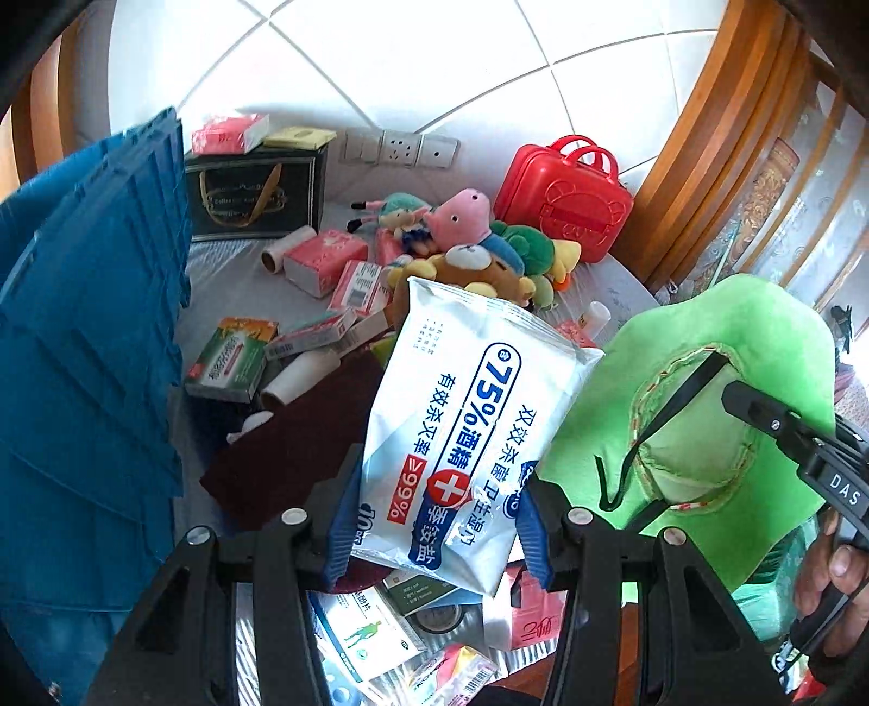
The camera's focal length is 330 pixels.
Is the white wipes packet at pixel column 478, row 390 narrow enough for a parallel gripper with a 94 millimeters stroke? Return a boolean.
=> true
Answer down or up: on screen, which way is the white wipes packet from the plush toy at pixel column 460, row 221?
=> down
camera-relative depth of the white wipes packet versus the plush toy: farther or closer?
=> closer
